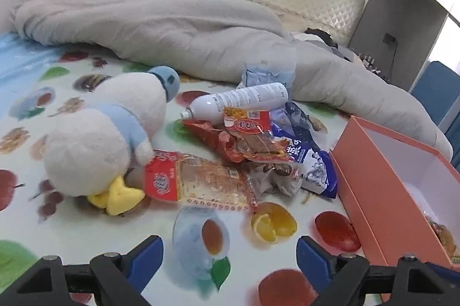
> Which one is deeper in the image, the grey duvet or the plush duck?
The grey duvet is deeper.
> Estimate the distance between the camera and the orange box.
Close to 39.0 cm.
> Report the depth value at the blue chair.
Maybe 145.5 cm.
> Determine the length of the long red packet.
15.8 cm.
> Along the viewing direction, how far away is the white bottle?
The camera is 50.9 cm from the white bottle.
